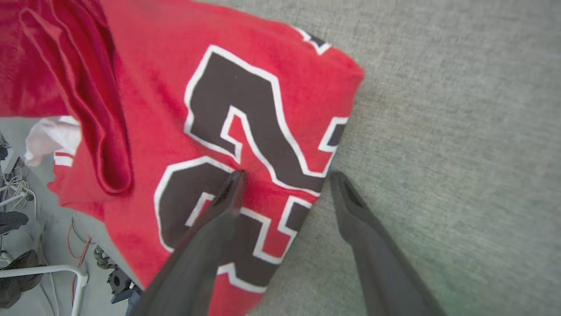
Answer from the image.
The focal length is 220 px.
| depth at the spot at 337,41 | 8.5cm. |
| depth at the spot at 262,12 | 9.6cm. |
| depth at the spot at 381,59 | 7.9cm. |
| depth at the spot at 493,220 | 6.9cm. |
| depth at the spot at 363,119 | 8.3cm. |
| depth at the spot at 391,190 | 8.1cm. |
